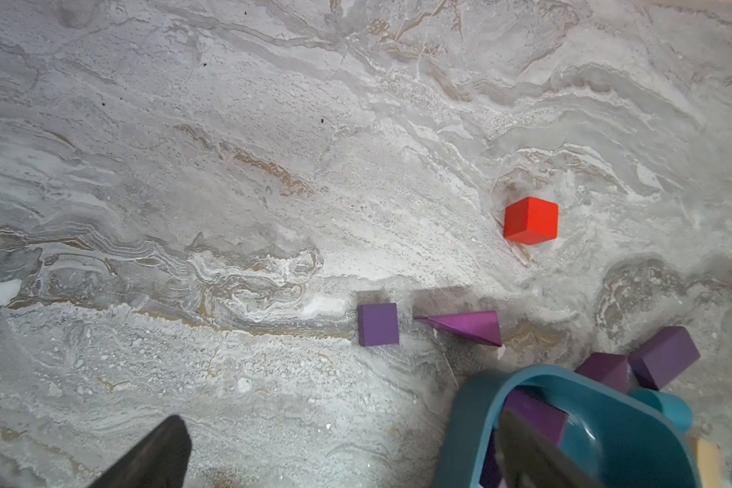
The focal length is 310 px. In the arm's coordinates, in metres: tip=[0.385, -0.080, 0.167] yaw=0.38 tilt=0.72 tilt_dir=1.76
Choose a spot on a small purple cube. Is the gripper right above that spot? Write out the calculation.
Small purple cube: at (379, 325)
Going straight down, the gripper lands at: (310, 367)
Gap right in the picture ≈ 0.050 m
Gap up in the picture ≈ 0.029 m
Picture right, in the arm's axes = (cos(yaw), sin(yaw)) = (cos(0.38), sin(0.38)) = (0.929, 0.371)
Picture up, in the arm's axes = (-sin(yaw), cos(yaw)) = (-0.371, 0.929)
Move = gap right * picture right + gap up * picture up = 0.050 * (0.929, 0.371) + 0.029 * (-0.371, 0.929) = (0.036, 0.045) m
Target = tip + move = (0.385, -0.080) + (0.036, 0.045) = (0.421, -0.035) m
Distance to move = sqrt(0.036^2 + 0.045^2) = 0.058 m
Lined up (within 0.02 m)? 0.058 >= 0.02, so no
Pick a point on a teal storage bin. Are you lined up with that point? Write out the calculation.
Teal storage bin: at (624, 443)
Going straight down, the gripper lands at: (310, 367)
Gap right in the picture ≈ 0.243 m
Gap up in the picture ≈ -0.054 m
Picture right, in the arm's axes = (cos(yaw), sin(yaw)) = (cos(0.38), sin(0.38)) = (0.929, 0.371)
Picture up, in the arm's axes = (-sin(yaw), cos(yaw)) = (-0.371, 0.929)
Move = gap right * picture right + gap up * picture up = 0.243 * (0.929, 0.371) + (-0.054) * (-0.371, 0.929) = (0.246, 0.040) m
Target = tip + move = (0.385, -0.080) + (0.246, 0.040) = (0.631, -0.040) m
Distance to move = sqrt(0.246^2 + 0.040^2) = 0.249 m
Lined up (within 0.02 m)? 0.249 >= 0.02, so no
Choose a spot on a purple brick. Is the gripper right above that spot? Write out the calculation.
Purple brick: at (667, 354)
Going straight down, the gripper lands at: (310, 367)
Gap right in the picture ≈ 0.317 m
Gap up in the picture ≈ 0.007 m
Picture right, in the arm's axes = (cos(yaw), sin(yaw)) = (cos(0.38), sin(0.38)) = (0.929, 0.371)
Picture up, in the arm's axes = (-sin(yaw), cos(yaw)) = (-0.371, 0.929)
Move = gap right * picture right + gap up * picture up = 0.317 * (0.929, 0.371) + 0.007 * (-0.371, 0.929) = (0.292, 0.124) m
Target = tip + move = (0.385, -0.080) + (0.292, 0.124) = (0.677, 0.044) m
Distance to move = sqrt(0.292^2 + 0.124^2) = 0.317 m
Lined up (within 0.02 m)? 0.317 >= 0.02, so no
